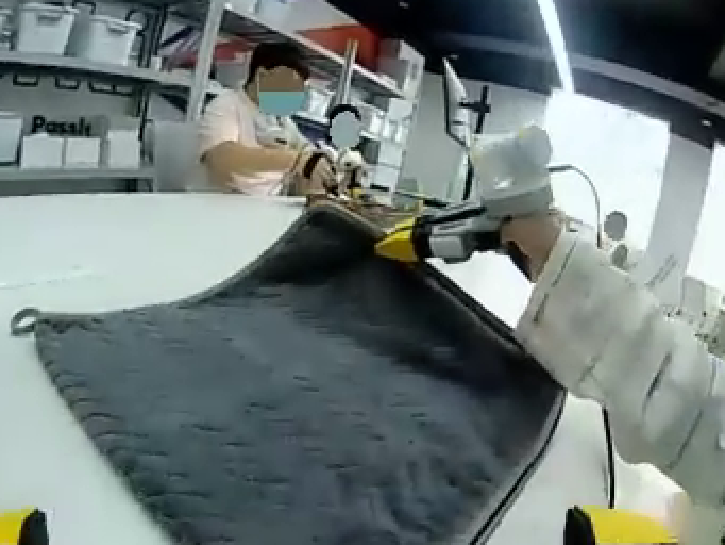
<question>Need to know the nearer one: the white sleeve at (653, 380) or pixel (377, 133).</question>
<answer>The white sleeve at (653, 380).</answer>
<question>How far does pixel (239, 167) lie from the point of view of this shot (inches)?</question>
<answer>~62.3 inches.</answer>
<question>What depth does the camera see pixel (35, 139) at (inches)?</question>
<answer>~77.1 inches.</answer>
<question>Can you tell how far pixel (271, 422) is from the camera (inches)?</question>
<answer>~10.9 inches.</answer>
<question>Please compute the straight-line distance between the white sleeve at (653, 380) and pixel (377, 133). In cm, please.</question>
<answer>~507.1 centimeters.</answer>
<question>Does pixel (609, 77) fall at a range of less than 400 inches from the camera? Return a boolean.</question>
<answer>True</answer>
